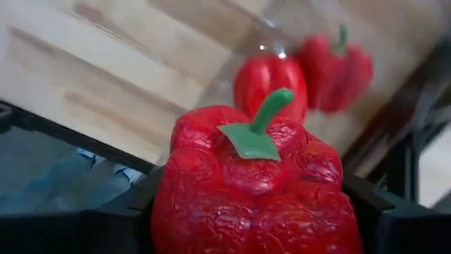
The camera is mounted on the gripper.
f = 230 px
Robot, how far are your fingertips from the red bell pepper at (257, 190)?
Straight-line range from the fingertips to the red bell pepper at (257, 190): 4.4 cm.
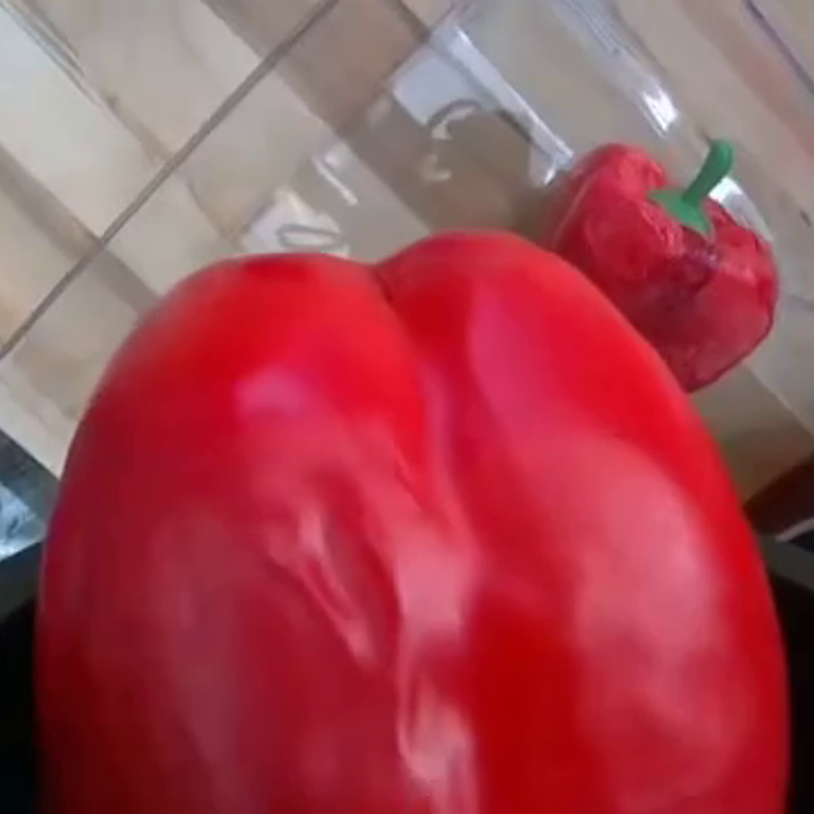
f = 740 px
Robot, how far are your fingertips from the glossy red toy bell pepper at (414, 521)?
Straight-line range from the fingertips to the glossy red toy bell pepper at (414, 521): 4.6 cm.
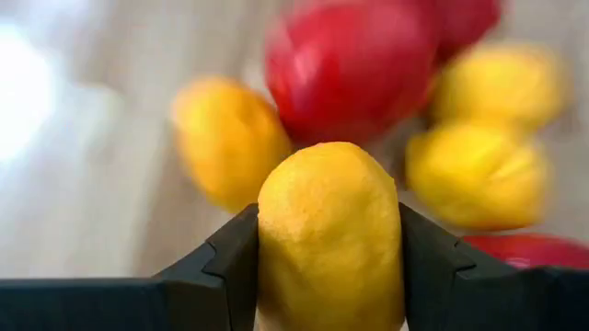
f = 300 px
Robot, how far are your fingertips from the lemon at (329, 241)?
Straight-line range from the fingertips to the lemon at (329, 241): 2.9 cm.
